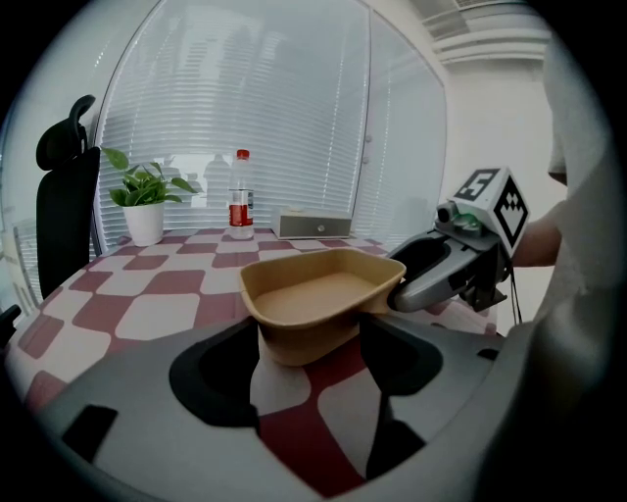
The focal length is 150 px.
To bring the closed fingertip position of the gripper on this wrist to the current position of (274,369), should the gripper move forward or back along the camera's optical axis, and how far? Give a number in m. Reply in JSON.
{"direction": "back", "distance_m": 0.020}

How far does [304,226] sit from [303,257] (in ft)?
0.88

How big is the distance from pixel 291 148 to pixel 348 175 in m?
0.28

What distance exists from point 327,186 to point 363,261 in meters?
0.53

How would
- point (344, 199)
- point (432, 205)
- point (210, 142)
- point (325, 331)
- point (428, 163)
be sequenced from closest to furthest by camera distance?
point (325, 331) < point (210, 142) < point (344, 199) < point (428, 163) < point (432, 205)

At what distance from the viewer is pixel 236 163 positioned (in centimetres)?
31.0

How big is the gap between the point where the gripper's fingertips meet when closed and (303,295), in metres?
0.03

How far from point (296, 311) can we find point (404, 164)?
104.9 centimetres

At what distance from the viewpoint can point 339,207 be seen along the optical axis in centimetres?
66.4

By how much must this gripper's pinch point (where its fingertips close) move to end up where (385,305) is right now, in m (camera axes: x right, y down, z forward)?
(0.062, 0.001, 0.017)

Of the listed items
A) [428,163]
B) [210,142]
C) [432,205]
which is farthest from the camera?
[432,205]

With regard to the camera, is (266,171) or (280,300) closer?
(280,300)

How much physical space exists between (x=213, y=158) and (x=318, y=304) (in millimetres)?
533

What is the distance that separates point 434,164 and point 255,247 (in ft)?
4.83

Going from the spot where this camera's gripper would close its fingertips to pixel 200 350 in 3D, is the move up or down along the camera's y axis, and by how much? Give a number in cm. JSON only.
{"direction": "up", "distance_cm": 1.6}

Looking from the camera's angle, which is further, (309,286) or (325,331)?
(309,286)

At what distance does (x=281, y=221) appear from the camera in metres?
0.38

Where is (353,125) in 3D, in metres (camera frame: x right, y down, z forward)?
(0.189, -0.557, 0.544)

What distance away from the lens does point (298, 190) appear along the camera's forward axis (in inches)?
21.73

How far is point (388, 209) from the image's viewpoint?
0.81 m

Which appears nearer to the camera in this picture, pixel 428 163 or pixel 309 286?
pixel 309 286

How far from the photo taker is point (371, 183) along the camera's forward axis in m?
0.70

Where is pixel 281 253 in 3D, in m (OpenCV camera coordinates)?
(-0.062, 0.010, 0.304)

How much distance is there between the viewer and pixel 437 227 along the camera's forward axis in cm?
17.2

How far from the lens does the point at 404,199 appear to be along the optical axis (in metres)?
0.86

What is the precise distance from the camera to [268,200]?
20.29 inches

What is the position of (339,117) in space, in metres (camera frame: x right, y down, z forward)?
(0.120, -0.563, 0.504)
